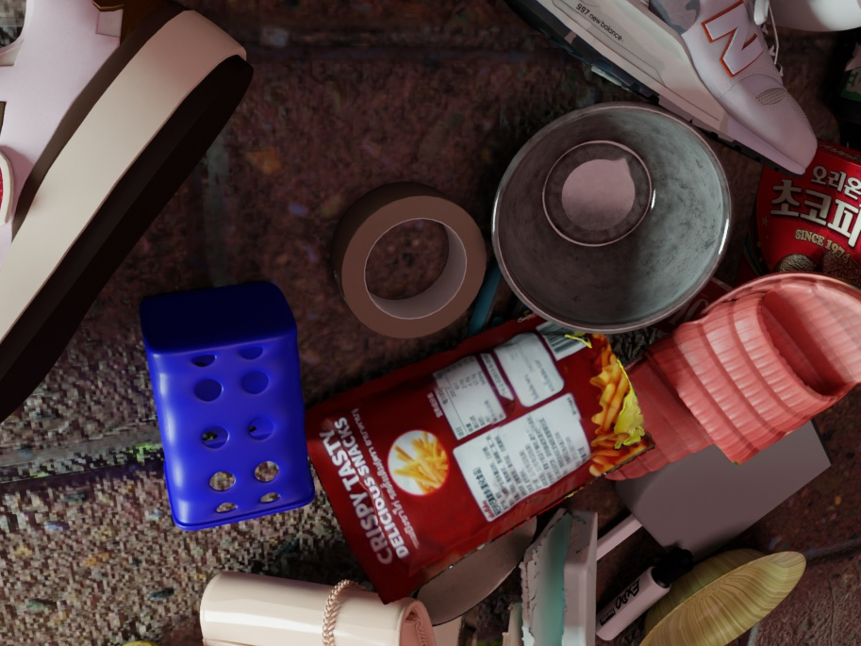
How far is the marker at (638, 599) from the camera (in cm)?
75.0
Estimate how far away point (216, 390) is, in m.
0.464
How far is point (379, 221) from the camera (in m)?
0.527
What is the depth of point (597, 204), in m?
0.512
